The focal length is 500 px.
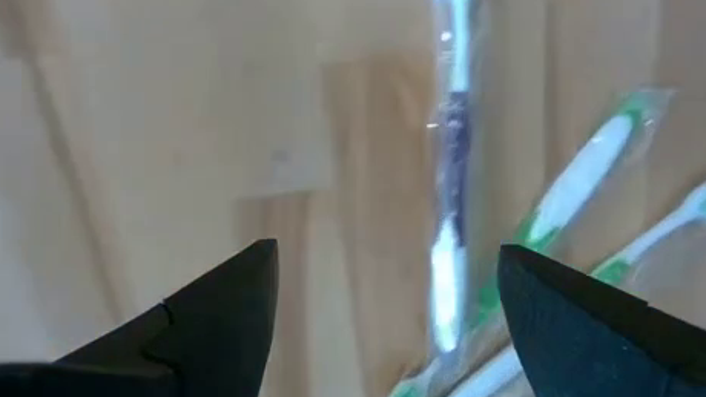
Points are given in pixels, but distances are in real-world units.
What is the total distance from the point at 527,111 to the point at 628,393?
14.7 centimetres

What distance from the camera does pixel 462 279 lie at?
22.0 centimetres

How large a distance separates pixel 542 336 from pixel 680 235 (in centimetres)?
17.7

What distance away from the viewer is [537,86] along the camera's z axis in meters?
0.194

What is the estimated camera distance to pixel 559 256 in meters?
0.221

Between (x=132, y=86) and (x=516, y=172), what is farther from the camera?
(x=516, y=172)

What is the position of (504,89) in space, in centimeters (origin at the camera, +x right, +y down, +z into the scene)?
(5.9, -4.3, 19.3)

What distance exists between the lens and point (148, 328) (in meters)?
0.068

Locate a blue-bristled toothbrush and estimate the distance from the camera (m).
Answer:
(450, 126), 0.196 m

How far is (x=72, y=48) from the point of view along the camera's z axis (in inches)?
6.69

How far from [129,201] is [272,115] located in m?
0.065

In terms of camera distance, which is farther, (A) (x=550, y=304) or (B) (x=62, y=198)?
(B) (x=62, y=198)

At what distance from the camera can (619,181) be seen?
0.212 m

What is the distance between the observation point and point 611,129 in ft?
0.661

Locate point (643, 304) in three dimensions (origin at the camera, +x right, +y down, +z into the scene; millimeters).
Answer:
(45, 16, 77)

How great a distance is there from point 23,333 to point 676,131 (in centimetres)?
28.6

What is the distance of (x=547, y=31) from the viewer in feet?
0.614

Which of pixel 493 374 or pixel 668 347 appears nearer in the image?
pixel 668 347
